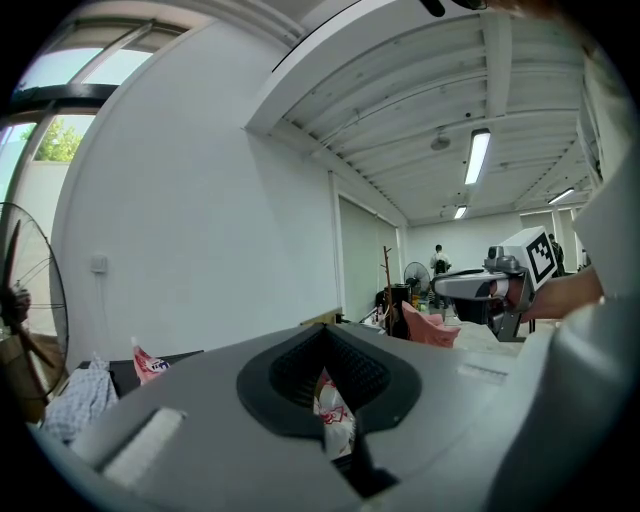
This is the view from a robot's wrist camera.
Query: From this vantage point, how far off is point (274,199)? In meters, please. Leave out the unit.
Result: 1.14
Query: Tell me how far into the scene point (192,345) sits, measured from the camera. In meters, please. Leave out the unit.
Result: 0.62
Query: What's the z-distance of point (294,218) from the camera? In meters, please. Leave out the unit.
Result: 1.28
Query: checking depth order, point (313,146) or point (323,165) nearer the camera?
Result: point (313,146)
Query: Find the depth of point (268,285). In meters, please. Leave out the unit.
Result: 1.04
